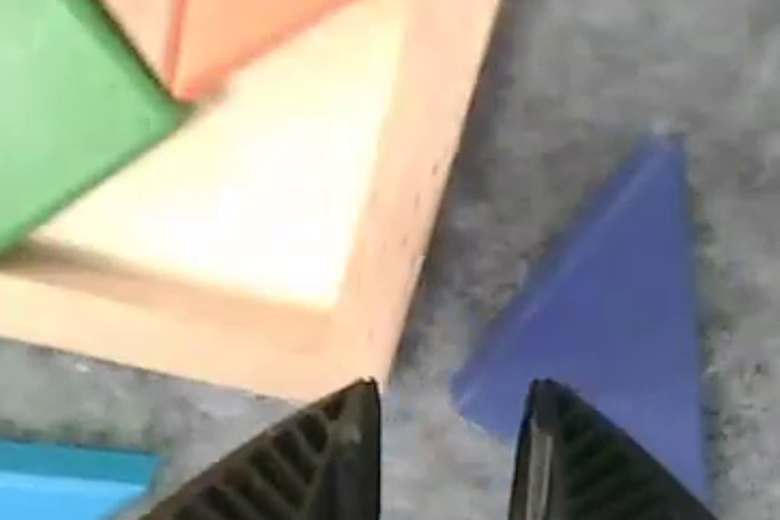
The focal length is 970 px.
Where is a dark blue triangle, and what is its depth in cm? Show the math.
Pixel: (607, 310)
Edge pixels: (484, 333), (696, 318)
Span in the image = √((696 - 484)² + (333 - 318)²) = 213 px
Real span ≈ 2.9 cm
Distance = focal length · real span / span in the image = 970 · 2.9 / 213 = 13.2 cm
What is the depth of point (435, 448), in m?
0.148
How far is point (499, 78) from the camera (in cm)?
12.5
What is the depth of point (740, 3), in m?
0.121
